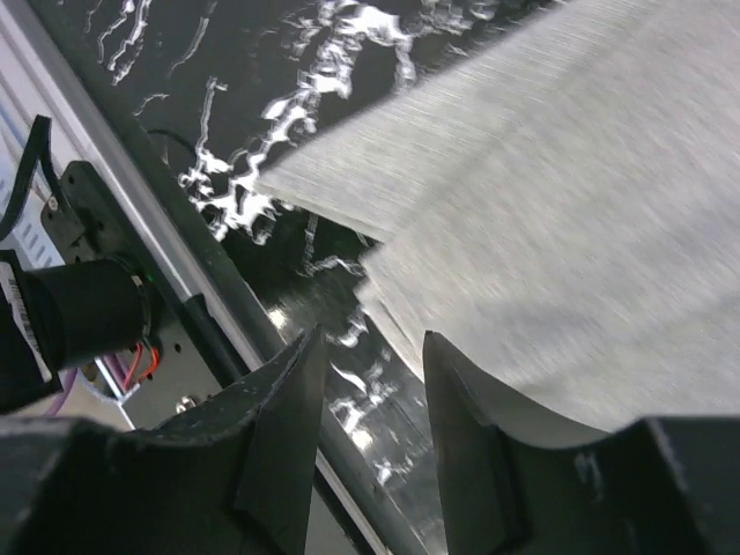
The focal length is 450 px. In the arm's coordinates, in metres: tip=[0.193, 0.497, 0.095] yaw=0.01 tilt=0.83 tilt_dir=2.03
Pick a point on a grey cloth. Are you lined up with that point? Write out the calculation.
Grey cloth: pixel (574, 260)
Going straight down, the gripper lands at: (442, 300)
Error right in the picture ≈ 0.057 m
Error up in the picture ≈ 0.021 m
Picture right, in the arm's axes = (cos(yaw), sin(yaw)) = (cos(0.01), sin(0.01)) = (1.000, 0.010)
Picture up, in the arm's axes = (-sin(yaw), cos(yaw)) = (-0.010, 1.000)
Move = error right × picture right + error up × picture up = 0.057 × (1.000, 0.010) + 0.021 × (-0.010, 1.000) = (0.057, 0.022) m
New position = tip + move = (0.193, 0.497) + (0.057, 0.022) = (0.250, 0.519) m
Distance to move = √(0.057² + 0.022²) = 0.061 m
Lined up (within 0.02 m)? 0.061 ≥ 0.02, so no
